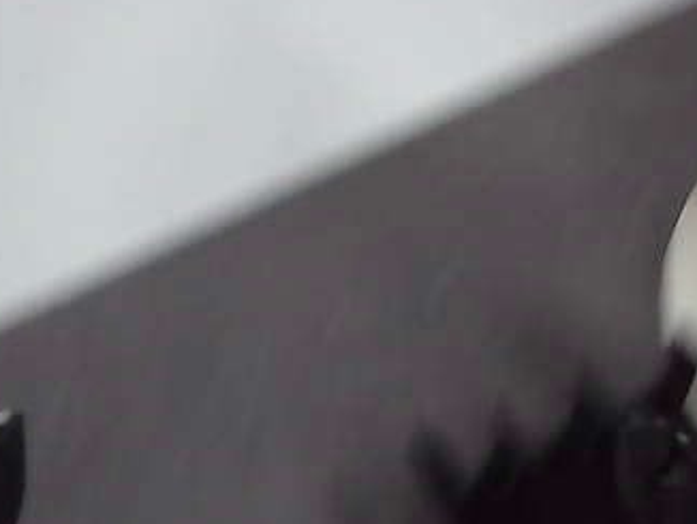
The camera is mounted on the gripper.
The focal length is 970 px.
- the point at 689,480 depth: 4.4 inches.
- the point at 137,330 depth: 33.4 inches.
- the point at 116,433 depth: 30.3 inches.
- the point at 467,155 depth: 34.3 inches.
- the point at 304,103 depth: 35.1 inches.
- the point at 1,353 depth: 35.0 inches.
